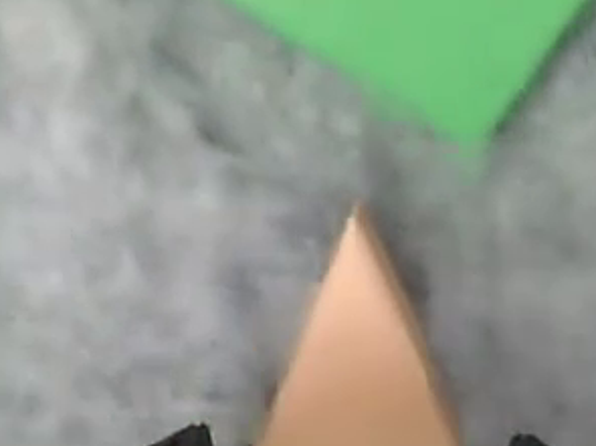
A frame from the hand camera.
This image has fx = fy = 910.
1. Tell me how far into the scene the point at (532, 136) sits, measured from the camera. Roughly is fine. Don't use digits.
one hundred ten millimetres
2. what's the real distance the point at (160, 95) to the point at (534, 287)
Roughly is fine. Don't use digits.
fifty-two millimetres
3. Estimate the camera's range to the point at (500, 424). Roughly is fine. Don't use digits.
one hundred twenty-four millimetres
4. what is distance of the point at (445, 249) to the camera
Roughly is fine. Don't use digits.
one hundred fifteen millimetres
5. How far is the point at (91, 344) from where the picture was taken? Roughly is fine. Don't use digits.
one hundred twenty-one millimetres
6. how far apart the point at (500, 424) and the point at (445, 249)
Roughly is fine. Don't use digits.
twenty-seven millimetres
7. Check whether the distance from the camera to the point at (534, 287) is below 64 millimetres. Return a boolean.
false
